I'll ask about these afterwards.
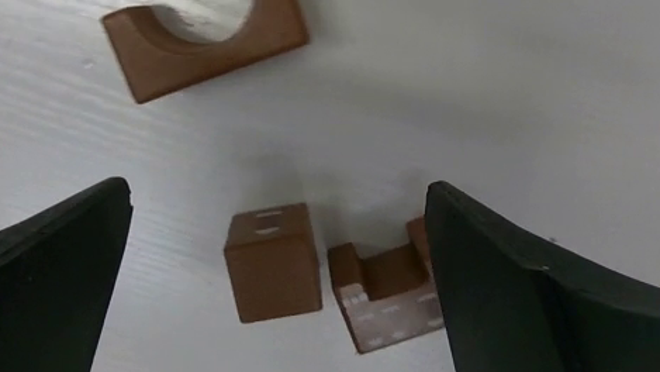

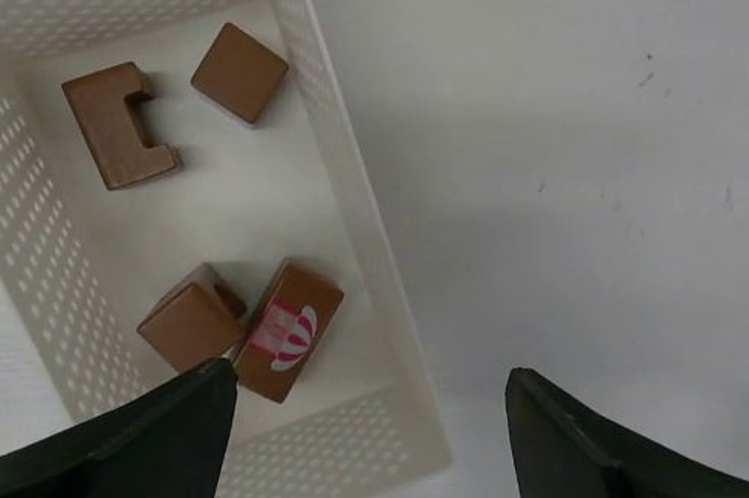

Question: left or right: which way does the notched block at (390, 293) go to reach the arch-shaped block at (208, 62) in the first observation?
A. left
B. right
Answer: A

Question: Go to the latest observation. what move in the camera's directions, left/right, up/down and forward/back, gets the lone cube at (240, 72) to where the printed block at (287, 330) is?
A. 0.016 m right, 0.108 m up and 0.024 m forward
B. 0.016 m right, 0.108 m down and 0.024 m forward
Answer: B

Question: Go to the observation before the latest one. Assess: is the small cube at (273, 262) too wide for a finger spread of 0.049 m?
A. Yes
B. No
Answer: B

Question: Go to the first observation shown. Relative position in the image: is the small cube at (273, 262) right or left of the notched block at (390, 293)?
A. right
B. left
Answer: B

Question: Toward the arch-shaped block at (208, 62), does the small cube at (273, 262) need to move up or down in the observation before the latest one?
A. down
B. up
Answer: B

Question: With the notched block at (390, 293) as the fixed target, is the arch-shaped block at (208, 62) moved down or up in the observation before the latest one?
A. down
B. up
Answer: A

